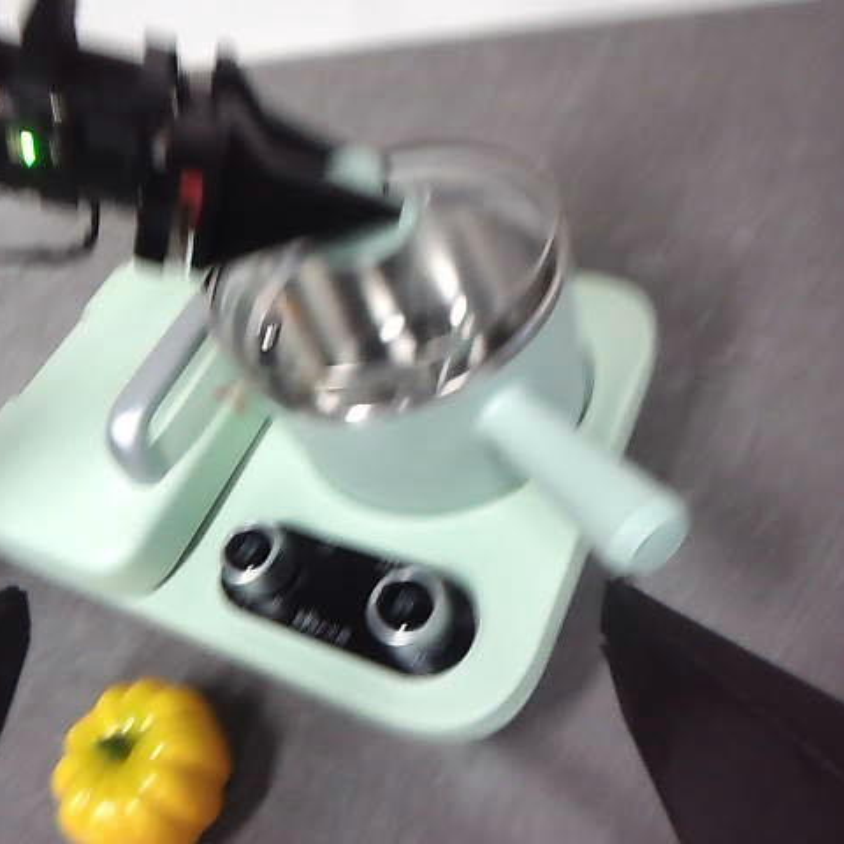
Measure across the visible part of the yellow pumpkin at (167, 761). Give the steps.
Real span ≈ 8.1 cm
Opposite edges: (60, 761), (231, 761)
Apparent span = 231 − 60 = 171 px
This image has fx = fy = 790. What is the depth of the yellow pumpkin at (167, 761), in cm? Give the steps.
Depth = focal length × real span / apparent span = 790 × 8.1 / 171 = 37.4 cm
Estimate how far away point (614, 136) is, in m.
0.57
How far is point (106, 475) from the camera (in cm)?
42.5
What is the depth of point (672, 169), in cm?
52.9
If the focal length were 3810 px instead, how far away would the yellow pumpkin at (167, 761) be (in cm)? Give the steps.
Depth = focal length × real span / apparent span = 3810 × 8.1 / 171 = 180.5 cm
